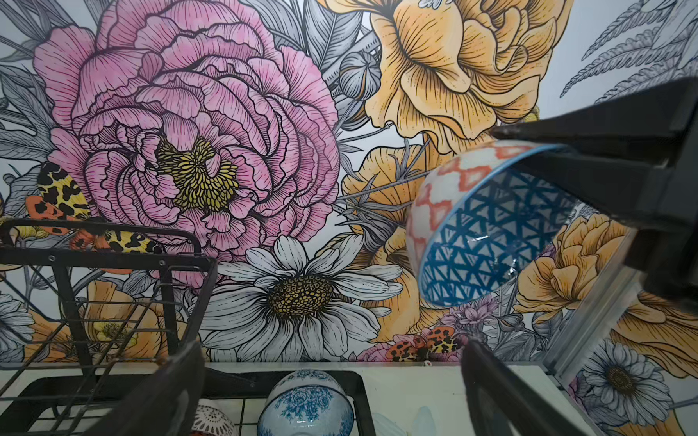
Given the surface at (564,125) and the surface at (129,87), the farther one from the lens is the surface at (129,87).
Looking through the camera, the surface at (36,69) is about 24.7 centimetres away.
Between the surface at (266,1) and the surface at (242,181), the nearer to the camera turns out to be the surface at (266,1).
